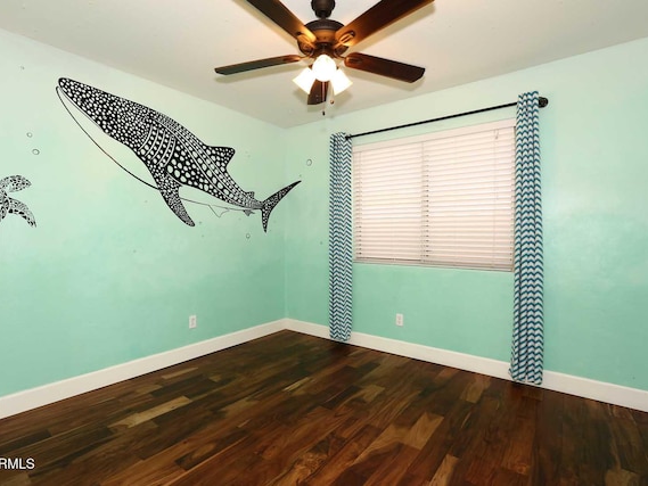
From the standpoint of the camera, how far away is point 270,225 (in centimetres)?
395

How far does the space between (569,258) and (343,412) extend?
201 cm

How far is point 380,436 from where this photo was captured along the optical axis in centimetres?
197

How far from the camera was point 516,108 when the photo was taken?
8.87 ft

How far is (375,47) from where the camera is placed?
90.8 inches

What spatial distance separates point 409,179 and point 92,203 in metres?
2.70

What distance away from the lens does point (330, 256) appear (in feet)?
11.9

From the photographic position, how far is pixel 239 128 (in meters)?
3.59

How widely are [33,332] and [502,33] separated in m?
3.67

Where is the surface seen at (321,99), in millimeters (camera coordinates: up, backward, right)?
(934, -2174, -17)

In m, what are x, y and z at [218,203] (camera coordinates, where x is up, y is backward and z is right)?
(0.40, -3.36, -1.08)

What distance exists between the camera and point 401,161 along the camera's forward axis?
10.8ft

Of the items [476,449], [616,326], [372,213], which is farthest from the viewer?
[372,213]

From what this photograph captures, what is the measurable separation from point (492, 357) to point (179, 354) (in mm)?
2744

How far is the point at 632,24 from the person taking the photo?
2.10 meters

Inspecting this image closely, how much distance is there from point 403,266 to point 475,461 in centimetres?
177

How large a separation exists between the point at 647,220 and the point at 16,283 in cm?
420

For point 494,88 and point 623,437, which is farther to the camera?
point 494,88

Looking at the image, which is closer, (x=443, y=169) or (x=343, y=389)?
(x=343, y=389)

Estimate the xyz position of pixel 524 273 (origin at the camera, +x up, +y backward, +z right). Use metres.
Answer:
(-0.23, -2.58, 1.52)

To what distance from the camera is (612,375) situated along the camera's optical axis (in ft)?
7.87

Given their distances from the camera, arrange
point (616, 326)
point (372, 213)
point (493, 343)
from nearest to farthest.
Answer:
point (616, 326) → point (493, 343) → point (372, 213)
